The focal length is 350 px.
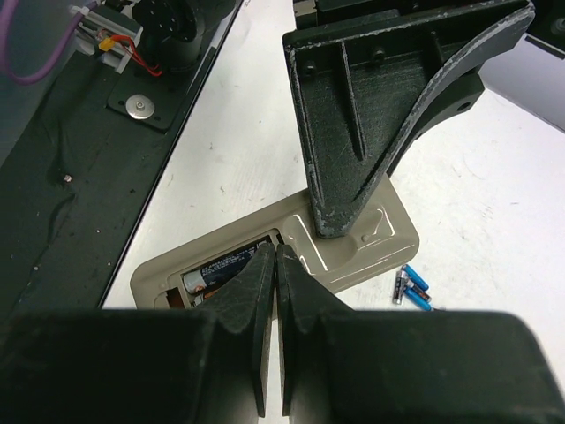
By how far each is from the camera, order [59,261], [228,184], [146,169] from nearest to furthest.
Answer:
1. [59,261]
2. [146,169]
3. [228,184]

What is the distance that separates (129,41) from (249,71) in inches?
5.68

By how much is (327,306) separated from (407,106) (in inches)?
3.96

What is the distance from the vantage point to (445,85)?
0.483 feet

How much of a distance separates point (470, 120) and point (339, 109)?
0.52 m

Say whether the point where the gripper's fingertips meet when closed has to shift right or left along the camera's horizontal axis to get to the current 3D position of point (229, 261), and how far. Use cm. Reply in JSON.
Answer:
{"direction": "left", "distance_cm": 2.0}

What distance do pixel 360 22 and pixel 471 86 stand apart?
79 mm

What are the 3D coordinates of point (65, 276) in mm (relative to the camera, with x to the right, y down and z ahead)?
(-204, 62, 328)

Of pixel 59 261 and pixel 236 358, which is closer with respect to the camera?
pixel 236 358

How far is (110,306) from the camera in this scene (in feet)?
1.10

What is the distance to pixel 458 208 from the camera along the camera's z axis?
1.686ft

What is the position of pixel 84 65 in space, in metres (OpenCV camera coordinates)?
(-0.215, -0.159, 0.376)

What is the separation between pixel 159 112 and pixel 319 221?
12.28 inches

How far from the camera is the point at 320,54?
14.4 centimetres

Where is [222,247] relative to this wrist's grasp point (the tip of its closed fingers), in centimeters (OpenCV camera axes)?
(-2.3, -0.2, 0.7)

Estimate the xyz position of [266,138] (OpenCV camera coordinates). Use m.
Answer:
(-0.018, -0.090, 0.433)

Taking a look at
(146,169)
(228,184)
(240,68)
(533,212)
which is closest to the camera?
(146,169)

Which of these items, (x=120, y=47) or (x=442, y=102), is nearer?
(x=442, y=102)

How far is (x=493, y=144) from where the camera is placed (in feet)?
1.88

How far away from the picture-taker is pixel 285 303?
9.0cm

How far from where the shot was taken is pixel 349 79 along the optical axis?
0.465 ft

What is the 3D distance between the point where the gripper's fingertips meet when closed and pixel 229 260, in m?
0.02

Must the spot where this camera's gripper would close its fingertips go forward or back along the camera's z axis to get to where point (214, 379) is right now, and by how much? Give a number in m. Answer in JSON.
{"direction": "back", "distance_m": 0.103}

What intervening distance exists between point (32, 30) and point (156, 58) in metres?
0.13

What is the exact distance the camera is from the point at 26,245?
323 millimetres

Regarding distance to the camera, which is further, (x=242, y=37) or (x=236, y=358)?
(x=242, y=37)

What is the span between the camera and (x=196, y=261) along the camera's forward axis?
156 mm
